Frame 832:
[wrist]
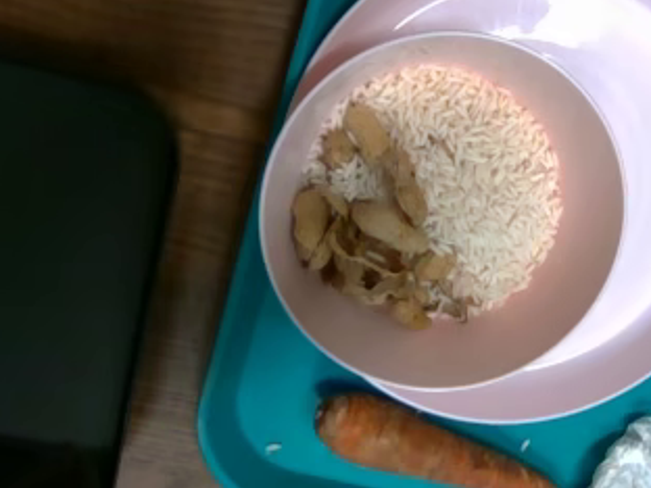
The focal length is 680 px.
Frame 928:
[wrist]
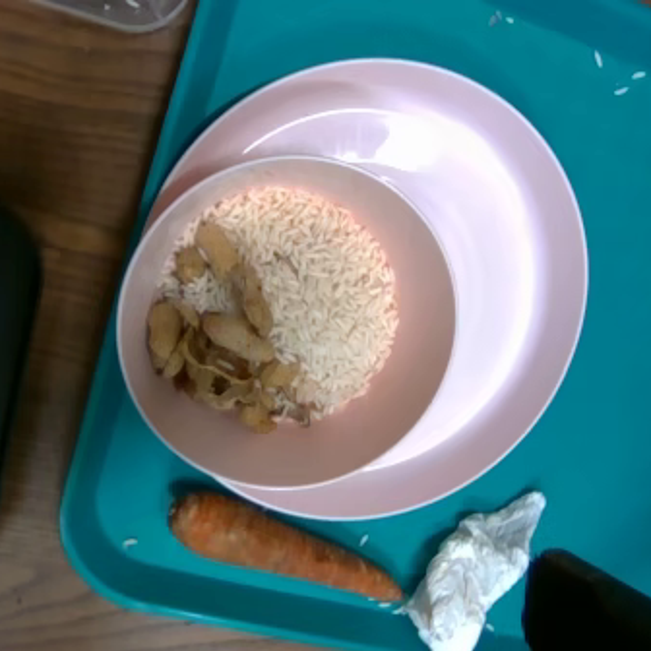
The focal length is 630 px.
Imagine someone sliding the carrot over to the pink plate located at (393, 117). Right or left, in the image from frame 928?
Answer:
right
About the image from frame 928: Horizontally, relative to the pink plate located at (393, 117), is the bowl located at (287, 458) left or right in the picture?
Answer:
left
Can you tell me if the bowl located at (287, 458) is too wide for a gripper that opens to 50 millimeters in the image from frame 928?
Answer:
yes
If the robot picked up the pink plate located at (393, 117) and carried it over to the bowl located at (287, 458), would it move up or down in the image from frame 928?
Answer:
down
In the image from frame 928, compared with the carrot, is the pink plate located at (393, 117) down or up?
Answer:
up
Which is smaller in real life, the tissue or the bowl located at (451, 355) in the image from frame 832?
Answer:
tissue
